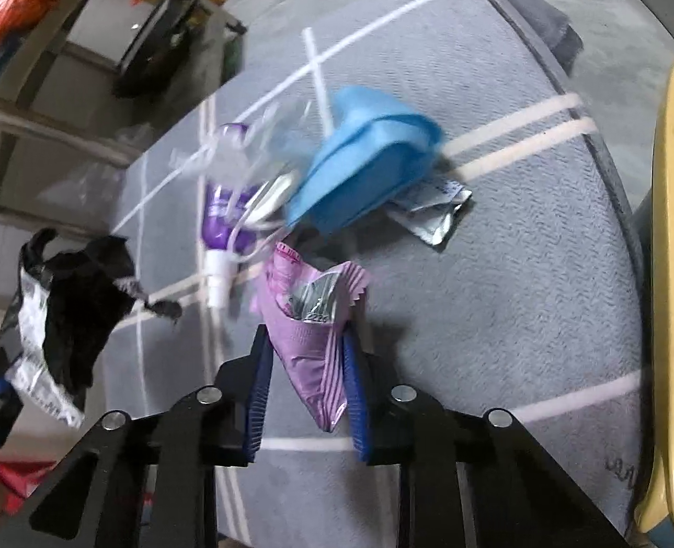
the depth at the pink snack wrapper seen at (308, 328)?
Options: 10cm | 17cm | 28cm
10cm

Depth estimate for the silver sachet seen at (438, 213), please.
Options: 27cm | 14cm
14cm

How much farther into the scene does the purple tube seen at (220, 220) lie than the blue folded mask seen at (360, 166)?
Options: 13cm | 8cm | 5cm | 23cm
8cm

